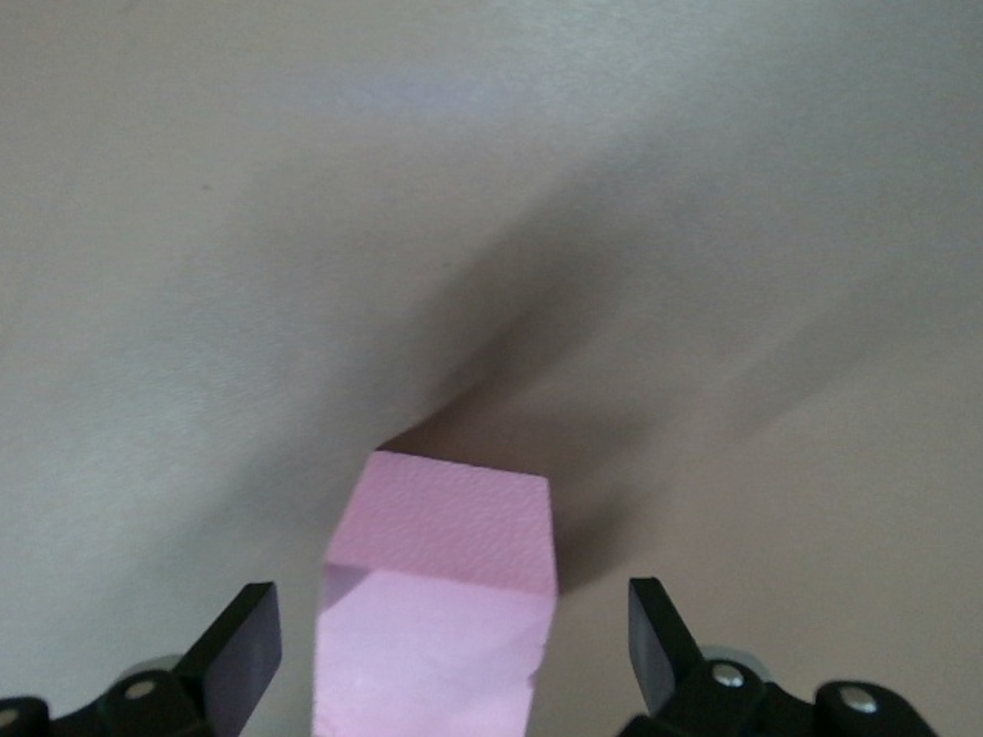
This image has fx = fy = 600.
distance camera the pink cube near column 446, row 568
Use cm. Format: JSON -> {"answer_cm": 15.2}
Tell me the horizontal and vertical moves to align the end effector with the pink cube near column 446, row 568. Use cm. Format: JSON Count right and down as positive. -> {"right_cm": -0.2, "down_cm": -1.0}
